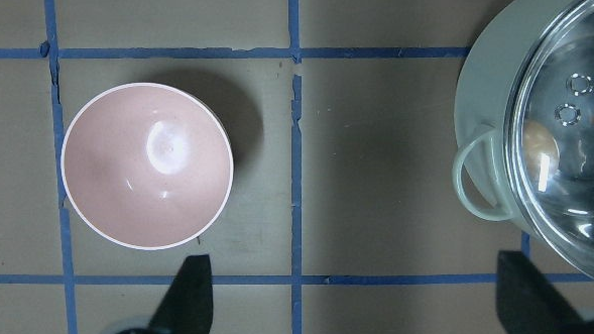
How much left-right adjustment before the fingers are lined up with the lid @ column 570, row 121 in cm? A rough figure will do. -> About 22 centimeters right.
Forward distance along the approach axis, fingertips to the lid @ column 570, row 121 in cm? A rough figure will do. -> The lid @ column 570, row 121: 28 centimeters.
